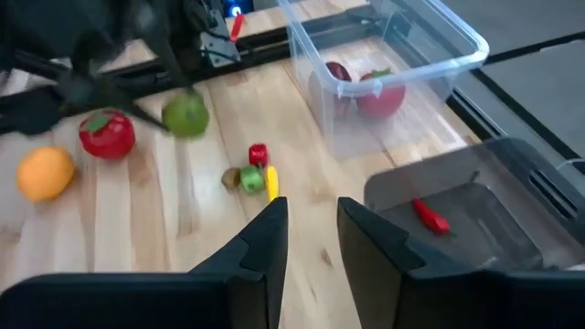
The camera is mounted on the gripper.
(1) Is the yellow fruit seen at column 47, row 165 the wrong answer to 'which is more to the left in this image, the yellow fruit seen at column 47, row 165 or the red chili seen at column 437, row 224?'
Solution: no
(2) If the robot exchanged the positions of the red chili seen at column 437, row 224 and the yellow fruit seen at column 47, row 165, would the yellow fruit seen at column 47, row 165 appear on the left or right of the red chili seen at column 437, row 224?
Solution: right
